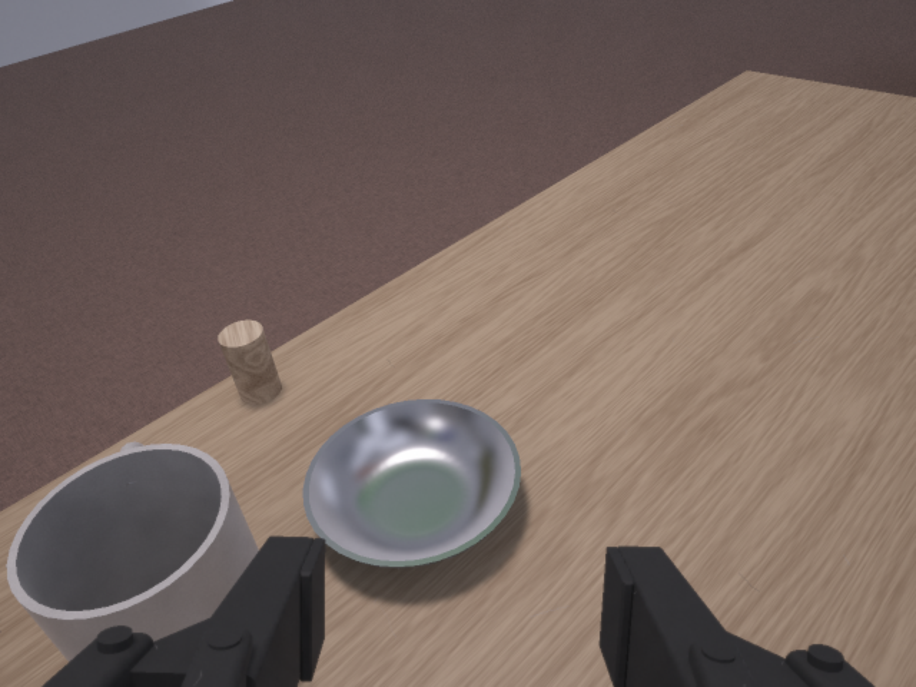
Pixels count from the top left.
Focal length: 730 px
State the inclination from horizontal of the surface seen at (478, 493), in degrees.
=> 21°
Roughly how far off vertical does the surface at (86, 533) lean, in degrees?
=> 0°
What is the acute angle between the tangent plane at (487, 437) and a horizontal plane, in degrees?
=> 54°
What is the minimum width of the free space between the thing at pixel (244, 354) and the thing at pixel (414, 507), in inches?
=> 3.1 in
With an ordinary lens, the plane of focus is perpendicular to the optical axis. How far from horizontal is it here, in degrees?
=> 52°
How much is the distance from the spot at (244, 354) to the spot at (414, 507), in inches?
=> 5.7 in
